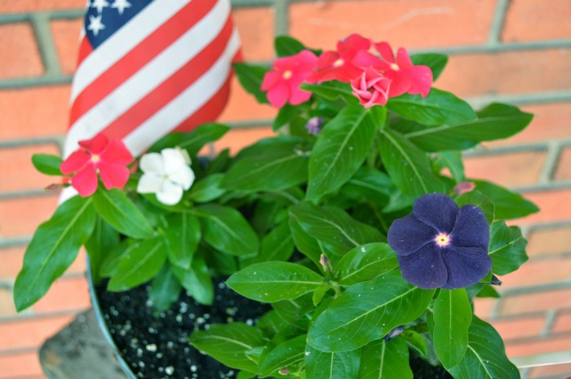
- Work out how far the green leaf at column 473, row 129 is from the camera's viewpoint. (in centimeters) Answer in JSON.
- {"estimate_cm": 47.5}
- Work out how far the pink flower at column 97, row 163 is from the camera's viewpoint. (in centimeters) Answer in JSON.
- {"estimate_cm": 45.4}
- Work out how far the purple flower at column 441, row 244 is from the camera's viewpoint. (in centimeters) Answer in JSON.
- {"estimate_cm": 38.1}
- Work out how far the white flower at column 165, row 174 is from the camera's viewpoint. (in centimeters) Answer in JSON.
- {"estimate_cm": 47.8}
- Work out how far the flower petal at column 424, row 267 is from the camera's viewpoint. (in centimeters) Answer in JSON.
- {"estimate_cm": 37.7}
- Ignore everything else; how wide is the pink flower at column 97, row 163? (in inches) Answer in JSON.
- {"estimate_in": 1.5}
